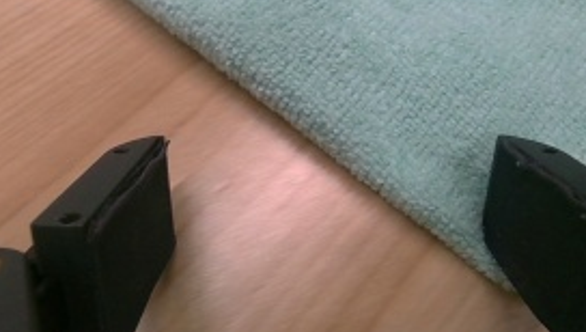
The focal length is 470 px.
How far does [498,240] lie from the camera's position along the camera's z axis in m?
0.088

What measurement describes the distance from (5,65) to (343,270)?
101 mm

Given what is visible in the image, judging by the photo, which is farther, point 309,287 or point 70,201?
point 309,287

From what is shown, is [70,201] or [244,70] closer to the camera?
[70,201]

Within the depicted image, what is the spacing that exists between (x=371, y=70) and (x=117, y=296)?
6.9 centimetres

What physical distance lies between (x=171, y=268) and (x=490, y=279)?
0.069 meters

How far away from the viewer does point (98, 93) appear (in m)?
0.119

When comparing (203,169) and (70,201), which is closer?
(70,201)

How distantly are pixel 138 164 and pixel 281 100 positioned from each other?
38mm

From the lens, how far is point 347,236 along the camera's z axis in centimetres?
10.5

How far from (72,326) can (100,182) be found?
0.022m

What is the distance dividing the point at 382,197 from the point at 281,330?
0.117 ft

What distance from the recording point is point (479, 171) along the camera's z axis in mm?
97

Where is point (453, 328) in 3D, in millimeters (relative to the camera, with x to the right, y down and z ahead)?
(34, 34, 97)

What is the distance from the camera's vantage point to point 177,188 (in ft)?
0.357

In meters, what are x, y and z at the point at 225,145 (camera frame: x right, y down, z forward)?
(-0.016, -0.005, 0.113)

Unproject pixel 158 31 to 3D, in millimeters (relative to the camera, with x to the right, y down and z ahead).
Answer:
(-36, -36, 127)

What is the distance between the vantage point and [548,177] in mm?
74

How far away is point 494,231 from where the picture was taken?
89 mm

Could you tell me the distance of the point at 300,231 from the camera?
105 mm

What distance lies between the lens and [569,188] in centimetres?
7.0
